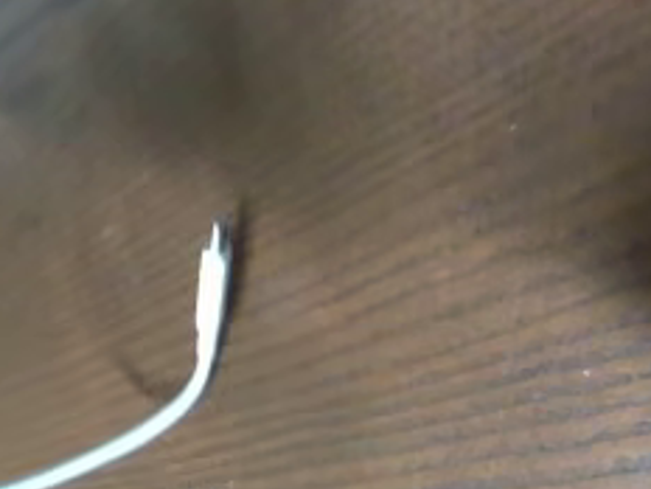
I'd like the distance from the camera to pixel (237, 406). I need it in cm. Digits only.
19.9
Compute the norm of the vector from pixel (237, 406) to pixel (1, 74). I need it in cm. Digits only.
14.2
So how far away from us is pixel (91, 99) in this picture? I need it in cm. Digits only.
24.0
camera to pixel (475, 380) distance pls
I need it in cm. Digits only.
16.0
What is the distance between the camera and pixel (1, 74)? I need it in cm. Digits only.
27.3
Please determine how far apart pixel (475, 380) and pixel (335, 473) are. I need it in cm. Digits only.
3.7
